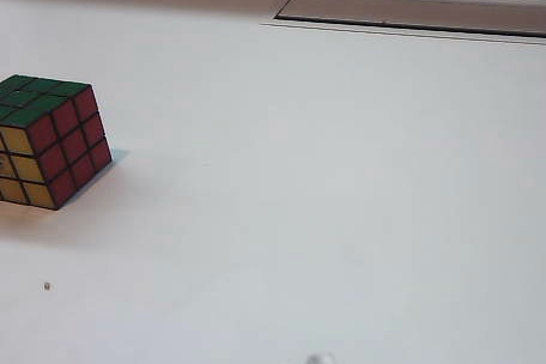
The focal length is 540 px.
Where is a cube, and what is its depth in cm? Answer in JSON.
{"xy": [35, 144], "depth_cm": 30.6}
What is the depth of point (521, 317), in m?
0.265
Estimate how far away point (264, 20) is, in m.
0.598
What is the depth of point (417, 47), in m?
0.541
